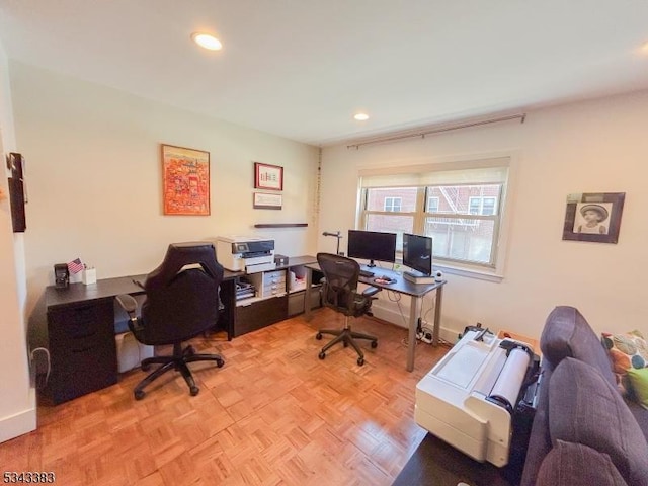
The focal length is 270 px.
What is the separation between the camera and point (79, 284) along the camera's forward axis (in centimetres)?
228

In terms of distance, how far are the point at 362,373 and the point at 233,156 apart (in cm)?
270

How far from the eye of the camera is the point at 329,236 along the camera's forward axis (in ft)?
13.5

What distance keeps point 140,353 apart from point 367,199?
3.01m

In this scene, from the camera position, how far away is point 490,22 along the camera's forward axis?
1357mm

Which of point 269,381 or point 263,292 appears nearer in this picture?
point 269,381

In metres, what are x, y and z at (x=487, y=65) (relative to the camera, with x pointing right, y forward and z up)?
(1.04, 1.74, 1.13)

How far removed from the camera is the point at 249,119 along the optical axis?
3023 mm

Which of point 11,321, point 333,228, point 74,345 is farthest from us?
point 333,228

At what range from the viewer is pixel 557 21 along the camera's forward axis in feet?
4.36

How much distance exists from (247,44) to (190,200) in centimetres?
176

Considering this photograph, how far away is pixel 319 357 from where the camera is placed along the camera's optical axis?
8.54 ft

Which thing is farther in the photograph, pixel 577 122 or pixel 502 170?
pixel 502 170

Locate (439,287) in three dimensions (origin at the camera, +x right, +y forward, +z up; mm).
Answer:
(1174, 2768, -446)

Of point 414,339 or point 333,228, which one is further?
point 333,228

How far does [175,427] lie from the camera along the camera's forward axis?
175 cm

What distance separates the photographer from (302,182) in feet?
13.2

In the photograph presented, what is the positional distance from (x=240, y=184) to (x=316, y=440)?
2.70 metres

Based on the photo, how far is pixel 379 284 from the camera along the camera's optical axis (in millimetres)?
2662

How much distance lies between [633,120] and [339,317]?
3.20 meters

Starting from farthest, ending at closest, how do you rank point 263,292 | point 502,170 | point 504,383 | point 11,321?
point 263,292
point 502,170
point 11,321
point 504,383

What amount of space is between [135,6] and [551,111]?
9.93ft

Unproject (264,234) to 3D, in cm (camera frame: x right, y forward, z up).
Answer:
(-79, 365, 12)
